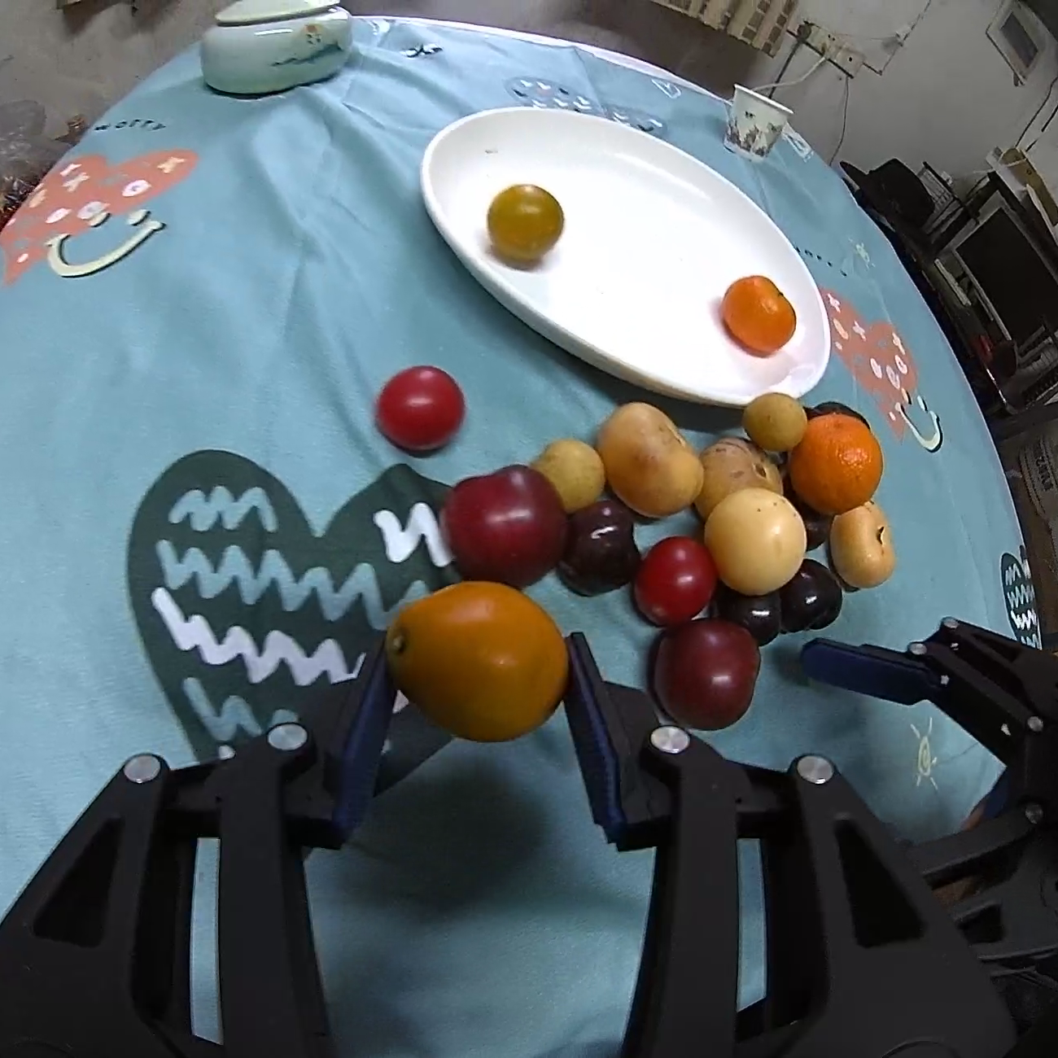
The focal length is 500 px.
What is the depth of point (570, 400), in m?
0.205
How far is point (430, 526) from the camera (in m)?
0.172
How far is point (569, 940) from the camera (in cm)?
12.5
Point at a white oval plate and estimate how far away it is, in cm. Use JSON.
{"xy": [649, 269], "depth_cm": 24.9}
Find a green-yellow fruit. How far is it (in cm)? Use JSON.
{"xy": [525, 223], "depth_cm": 20.0}
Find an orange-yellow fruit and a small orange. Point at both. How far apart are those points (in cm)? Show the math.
Orange-yellow fruit: at (478, 662), depth ≈ 9.8 cm
Small orange: at (758, 313), depth ≈ 21.9 cm
Offset across the image ≈ 20.1 cm
Depth offset = 21.9 − 9.8 = 12.1 cm
Straight-line distance = √(offset across the image² + depth offset²) = √(20.1² + 12.1²) = 23.5 cm
